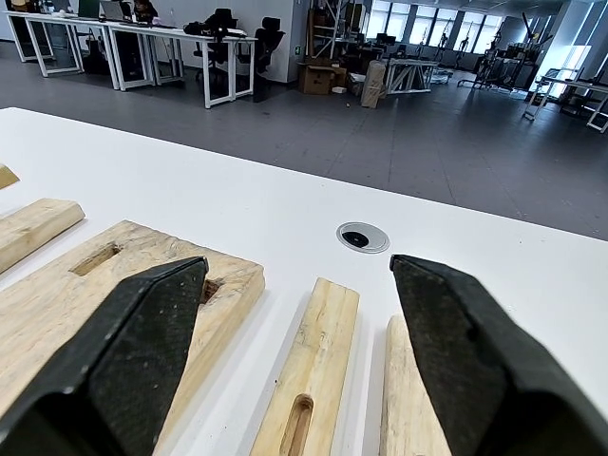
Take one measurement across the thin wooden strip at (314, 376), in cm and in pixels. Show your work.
True size ~ 3.5 cm
Edge pixels: (284, 366), (342, 387)
Size in the image = sqrt((342 - 284)**2 + (387 - 366)**2) = 62 px
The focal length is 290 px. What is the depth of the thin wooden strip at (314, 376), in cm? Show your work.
Depth = focal length * true size / size in the image = 290 * 3.5 / 62 = 16.4 cm
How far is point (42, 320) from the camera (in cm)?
17.0
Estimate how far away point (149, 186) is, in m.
0.361
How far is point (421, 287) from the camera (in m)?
0.081
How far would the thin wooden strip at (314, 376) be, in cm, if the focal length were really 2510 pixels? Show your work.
Depth = focal length * true size / size in the image = 2510 * 3.5 / 62 = 141.7 cm
